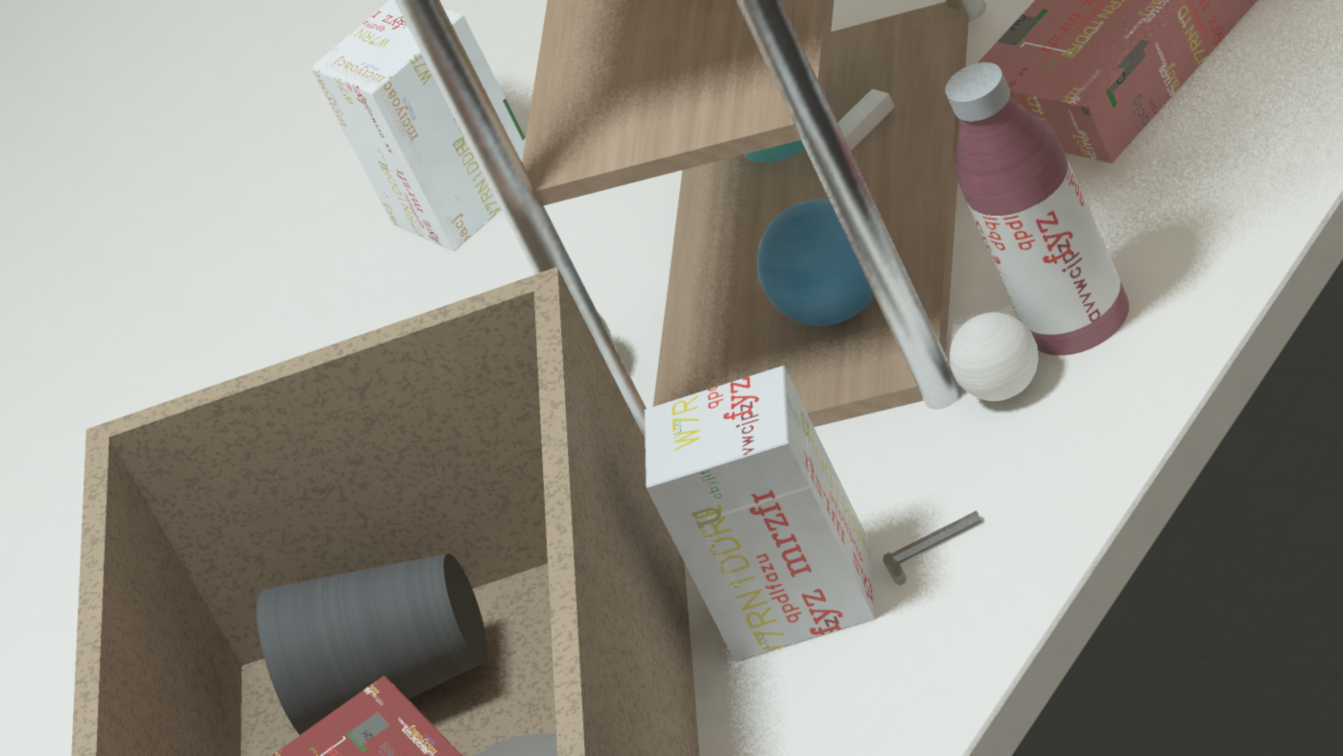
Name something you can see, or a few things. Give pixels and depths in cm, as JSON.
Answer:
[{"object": "hex key", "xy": [926, 544], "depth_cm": 303.2}, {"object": "box", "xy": [412, 127], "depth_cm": 334.2}]

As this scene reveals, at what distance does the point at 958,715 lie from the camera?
2932mm

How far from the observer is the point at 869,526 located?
306.6cm

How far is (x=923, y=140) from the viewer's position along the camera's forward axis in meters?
3.279

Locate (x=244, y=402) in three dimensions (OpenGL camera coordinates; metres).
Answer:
(-0.217, -0.012, -3.063)

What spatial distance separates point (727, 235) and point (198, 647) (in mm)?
392

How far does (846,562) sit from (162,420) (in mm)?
362

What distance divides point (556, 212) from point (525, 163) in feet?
0.985

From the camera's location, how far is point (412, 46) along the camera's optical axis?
3337 mm

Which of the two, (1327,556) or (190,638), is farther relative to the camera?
(1327,556)

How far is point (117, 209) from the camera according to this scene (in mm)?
3548

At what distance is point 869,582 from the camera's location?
3025 millimetres

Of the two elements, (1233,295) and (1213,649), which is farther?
(1213,649)

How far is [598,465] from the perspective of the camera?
9.759ft

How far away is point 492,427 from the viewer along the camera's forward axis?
3.080m

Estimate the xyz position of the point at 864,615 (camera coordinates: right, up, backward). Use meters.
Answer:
(0.096, -0.118, -3.008)

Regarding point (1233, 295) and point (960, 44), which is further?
point (960, 44)

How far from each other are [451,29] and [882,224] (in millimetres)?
243
